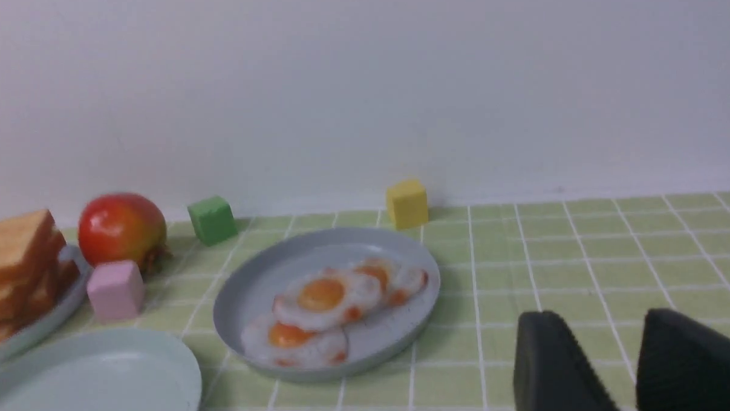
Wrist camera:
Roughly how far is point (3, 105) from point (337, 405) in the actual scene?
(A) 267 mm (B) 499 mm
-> B
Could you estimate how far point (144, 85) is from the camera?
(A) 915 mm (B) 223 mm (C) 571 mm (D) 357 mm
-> C
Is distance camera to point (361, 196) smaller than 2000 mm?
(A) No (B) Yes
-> B
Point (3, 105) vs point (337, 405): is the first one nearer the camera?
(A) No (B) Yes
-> A
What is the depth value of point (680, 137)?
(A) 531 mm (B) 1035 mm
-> A
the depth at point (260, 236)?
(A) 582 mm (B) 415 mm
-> A
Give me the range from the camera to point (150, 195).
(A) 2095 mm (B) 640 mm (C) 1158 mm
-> B
